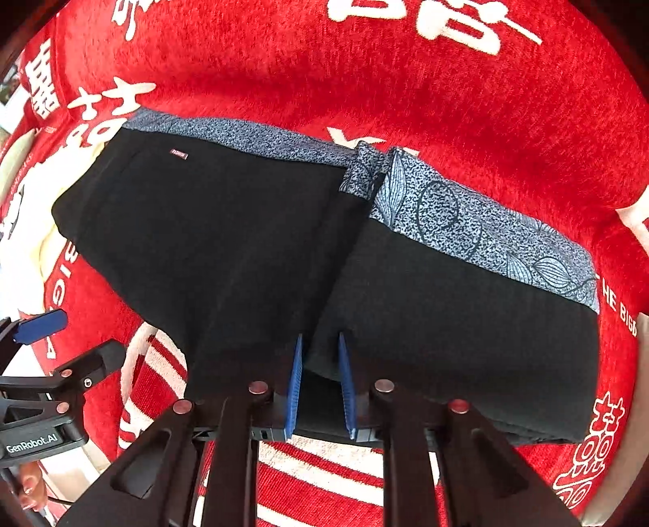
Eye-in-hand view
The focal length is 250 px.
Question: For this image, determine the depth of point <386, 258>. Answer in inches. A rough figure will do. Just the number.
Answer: 5

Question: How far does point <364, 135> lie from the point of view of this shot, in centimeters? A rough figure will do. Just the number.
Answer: 22

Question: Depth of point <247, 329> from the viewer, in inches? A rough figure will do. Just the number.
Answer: 6

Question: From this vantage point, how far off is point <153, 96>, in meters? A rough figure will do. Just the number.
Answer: 0.26

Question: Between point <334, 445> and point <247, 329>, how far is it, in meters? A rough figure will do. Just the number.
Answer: 0.09

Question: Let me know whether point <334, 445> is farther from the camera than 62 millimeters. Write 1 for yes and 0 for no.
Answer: 1

